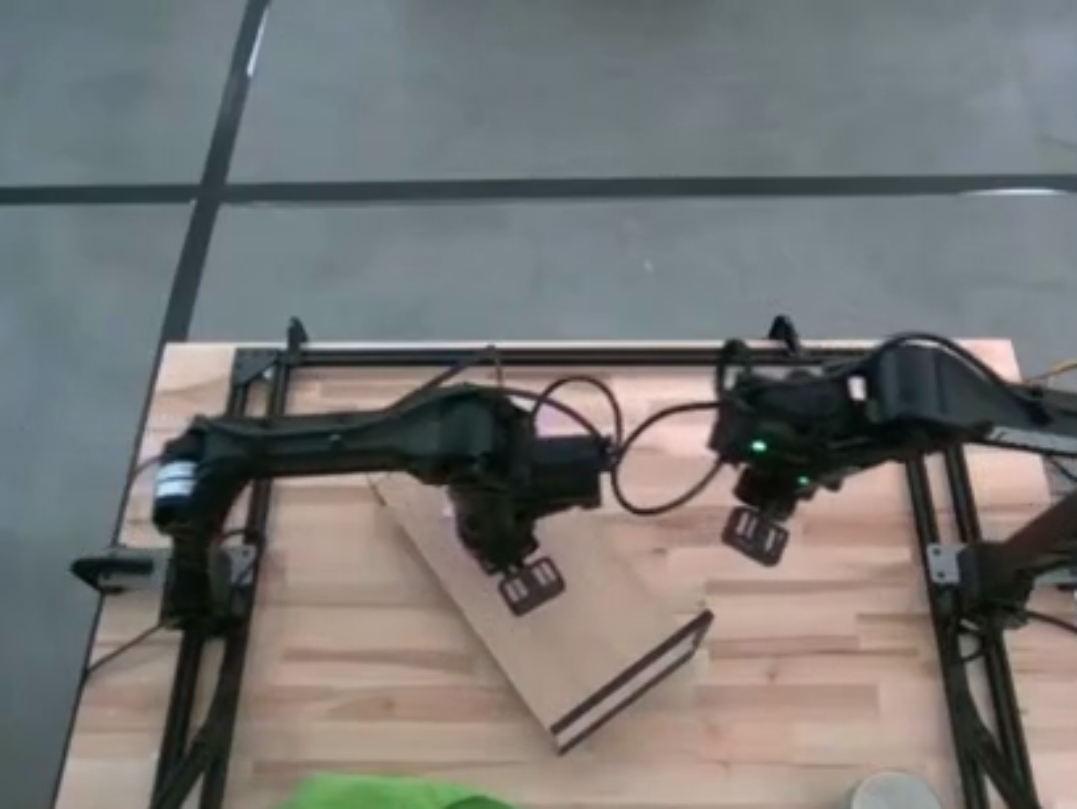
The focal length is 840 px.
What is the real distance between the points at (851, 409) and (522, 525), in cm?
31.0
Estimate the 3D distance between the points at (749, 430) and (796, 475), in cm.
11.0
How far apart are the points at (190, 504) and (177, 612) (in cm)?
30.2
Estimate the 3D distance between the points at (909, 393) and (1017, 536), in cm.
36.2
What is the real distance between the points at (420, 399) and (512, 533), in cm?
18.2
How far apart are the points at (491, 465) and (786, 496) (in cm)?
27.8
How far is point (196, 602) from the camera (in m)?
0.90
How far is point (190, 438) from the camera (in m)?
0.71
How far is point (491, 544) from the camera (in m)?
0.77
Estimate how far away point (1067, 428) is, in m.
0.60
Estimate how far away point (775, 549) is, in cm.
72.3
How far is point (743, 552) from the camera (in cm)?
73.3
